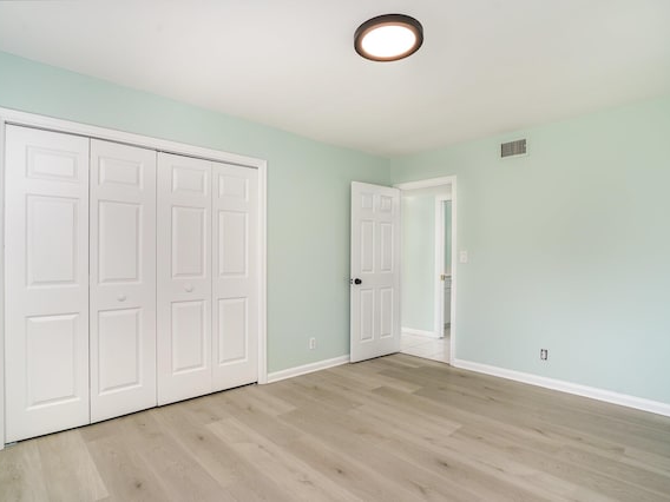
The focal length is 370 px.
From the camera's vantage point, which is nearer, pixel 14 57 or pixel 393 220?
pixel 14 57

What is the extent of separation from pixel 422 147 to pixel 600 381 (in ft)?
9.73

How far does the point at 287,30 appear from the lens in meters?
2.13

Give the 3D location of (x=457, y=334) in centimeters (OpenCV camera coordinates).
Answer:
(139, 94, 420)

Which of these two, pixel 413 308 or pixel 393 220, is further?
pixel 413 308

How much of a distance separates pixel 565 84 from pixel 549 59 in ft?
1.56

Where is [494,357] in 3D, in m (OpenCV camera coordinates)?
(1.69, 1.13, 3.90)

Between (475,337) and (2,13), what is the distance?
4.49 meters

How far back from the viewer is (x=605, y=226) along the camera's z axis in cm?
319

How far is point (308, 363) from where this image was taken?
403cm

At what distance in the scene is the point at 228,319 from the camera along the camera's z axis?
3.49m

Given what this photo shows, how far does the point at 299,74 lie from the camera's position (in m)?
2.66

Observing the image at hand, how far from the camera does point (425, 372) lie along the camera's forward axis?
158 inches

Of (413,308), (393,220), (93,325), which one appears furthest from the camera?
(413,308)

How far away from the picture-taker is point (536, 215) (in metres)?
3.63

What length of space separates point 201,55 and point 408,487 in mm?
2874

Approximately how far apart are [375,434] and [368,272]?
7.07 feet

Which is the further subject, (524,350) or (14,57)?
(524,350)

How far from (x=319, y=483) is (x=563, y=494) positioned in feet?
4.24

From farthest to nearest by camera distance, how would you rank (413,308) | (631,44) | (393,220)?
(413,308), (393,220), (631,44)

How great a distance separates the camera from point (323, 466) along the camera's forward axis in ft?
7.34

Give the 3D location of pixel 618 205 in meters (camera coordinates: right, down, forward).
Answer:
(2.43, -0.39, 3.13)

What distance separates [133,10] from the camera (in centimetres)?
199
